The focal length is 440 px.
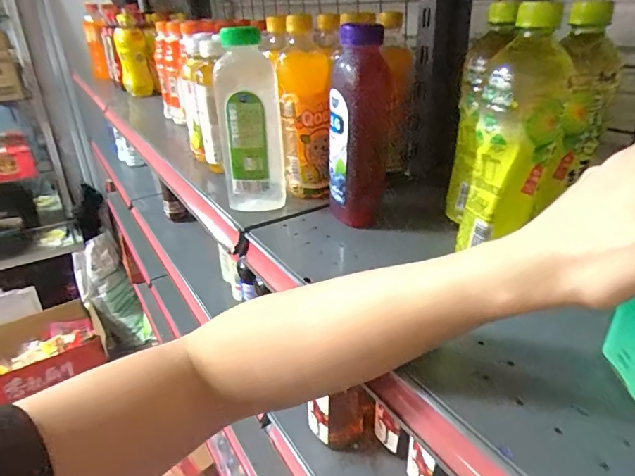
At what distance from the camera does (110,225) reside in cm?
210.8

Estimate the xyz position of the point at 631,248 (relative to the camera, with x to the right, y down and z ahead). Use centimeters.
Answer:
(14.1, 0.5, 19.9)

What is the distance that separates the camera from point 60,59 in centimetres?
158.2

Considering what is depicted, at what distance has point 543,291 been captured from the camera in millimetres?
224

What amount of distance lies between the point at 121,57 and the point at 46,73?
2.116 feet

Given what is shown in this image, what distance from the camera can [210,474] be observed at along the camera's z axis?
147.3 cm

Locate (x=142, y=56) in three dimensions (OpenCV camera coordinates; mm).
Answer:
(-444, -460, 1128)

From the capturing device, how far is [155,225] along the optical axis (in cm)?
122.5

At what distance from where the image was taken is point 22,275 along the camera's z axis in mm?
2111

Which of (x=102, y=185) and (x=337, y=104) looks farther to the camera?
(x=102, y=185)

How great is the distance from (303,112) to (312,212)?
115mm

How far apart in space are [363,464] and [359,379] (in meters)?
0.315

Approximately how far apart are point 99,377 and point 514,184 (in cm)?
34.5

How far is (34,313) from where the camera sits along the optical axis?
6.658ft

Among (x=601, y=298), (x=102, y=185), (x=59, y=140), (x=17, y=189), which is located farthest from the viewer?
(x=17, y=189)

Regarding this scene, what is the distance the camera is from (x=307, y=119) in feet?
1.678

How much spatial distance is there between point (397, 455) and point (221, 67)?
49.9 centimetres

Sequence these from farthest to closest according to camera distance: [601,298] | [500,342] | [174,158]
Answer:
[174,158] → [500,342] → [601,298]

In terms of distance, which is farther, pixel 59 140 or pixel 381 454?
pixel 59 140

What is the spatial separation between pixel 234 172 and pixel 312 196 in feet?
0.337

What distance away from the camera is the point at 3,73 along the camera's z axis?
5.317ft

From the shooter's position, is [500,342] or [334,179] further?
[334,179]

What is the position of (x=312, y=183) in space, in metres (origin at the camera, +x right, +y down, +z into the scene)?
(-0.007, -0.068, 0.551)
